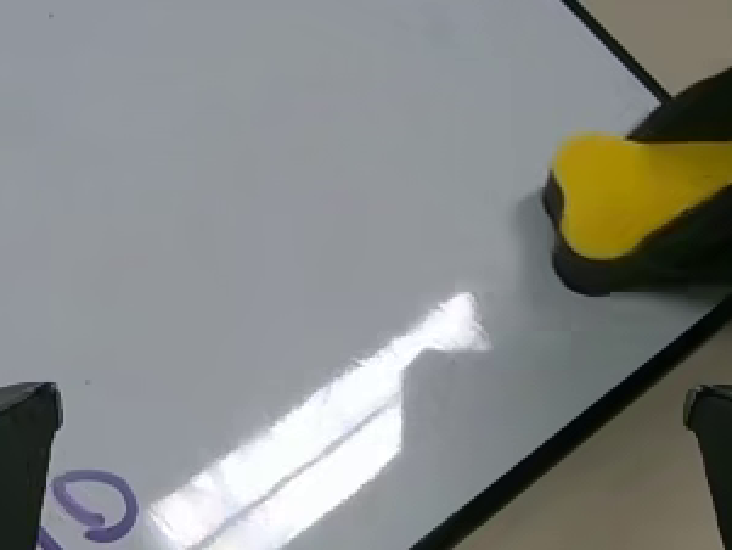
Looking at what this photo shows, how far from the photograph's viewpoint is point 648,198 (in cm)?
24.2

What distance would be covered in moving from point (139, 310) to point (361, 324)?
0.052 meters

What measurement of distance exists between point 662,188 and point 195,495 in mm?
137

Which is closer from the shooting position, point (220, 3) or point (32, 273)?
point (32, 273)

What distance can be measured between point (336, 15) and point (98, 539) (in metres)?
0.165

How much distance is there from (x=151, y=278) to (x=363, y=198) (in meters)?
0.060

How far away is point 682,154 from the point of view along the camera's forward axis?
0.819 ft

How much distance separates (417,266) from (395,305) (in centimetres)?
1.4

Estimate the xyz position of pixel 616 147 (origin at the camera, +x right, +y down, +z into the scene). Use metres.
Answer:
(0.063, -0.032, 0.250)

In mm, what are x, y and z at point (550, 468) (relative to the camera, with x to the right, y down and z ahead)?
(43, 46, 228)

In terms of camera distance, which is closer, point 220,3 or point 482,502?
point 482,502

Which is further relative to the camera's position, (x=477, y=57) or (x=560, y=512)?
(x=477, y=57)

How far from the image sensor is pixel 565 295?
9.78 inches

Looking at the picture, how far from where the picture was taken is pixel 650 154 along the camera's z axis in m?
0.249

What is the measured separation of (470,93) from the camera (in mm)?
278

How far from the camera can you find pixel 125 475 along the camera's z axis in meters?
0.190

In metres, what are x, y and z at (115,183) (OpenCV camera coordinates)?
(-0.060, -0.022, 0.226)

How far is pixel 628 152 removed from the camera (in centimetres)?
24.9

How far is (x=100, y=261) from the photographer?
214 mm

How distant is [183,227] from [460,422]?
7.9cm

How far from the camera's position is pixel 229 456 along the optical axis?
0.199 meters
